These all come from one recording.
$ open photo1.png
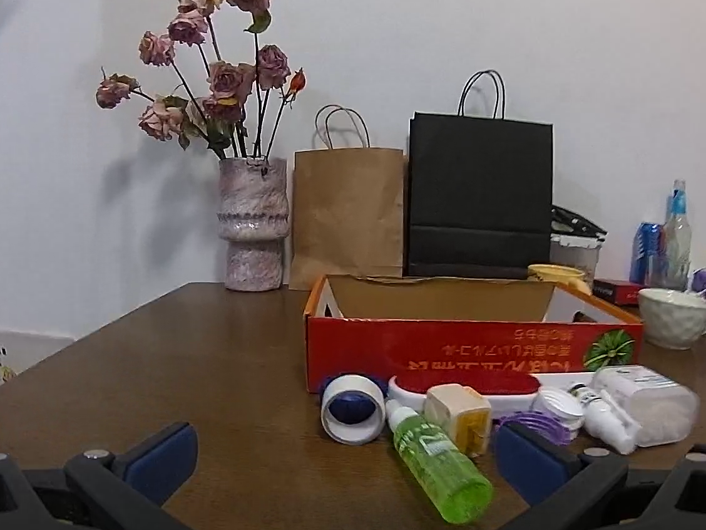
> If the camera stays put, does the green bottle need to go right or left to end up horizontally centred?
Left.
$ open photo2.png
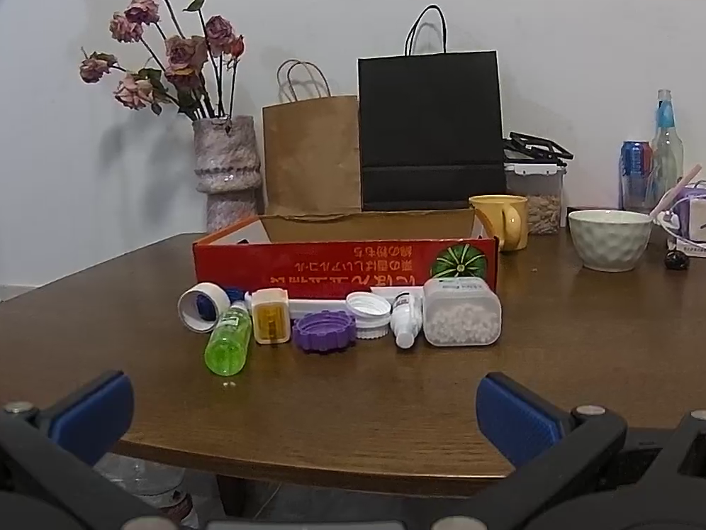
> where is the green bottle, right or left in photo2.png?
Left.
